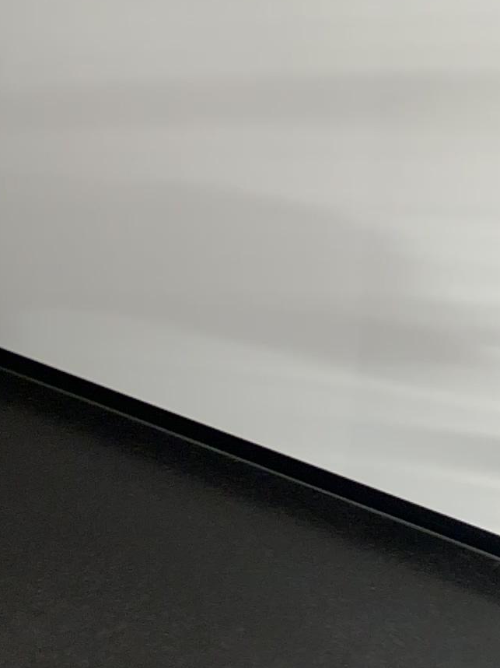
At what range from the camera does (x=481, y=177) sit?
1480 millimetres

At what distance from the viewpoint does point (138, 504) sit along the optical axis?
1.96m

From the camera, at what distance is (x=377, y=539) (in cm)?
190

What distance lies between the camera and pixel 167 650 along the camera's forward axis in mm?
1736

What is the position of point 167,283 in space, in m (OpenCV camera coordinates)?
(-0.12, -0.08, 1.84)

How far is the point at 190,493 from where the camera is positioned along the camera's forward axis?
1.98m

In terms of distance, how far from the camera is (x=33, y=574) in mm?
1840

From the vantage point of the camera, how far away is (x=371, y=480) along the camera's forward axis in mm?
1887

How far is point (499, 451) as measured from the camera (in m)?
1.73

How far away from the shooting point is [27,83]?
68.9 inches

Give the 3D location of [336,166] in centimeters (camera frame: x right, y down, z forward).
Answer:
(11, -21, 158)

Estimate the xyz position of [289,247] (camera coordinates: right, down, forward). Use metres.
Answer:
(0.05, -0.12, 1.69)
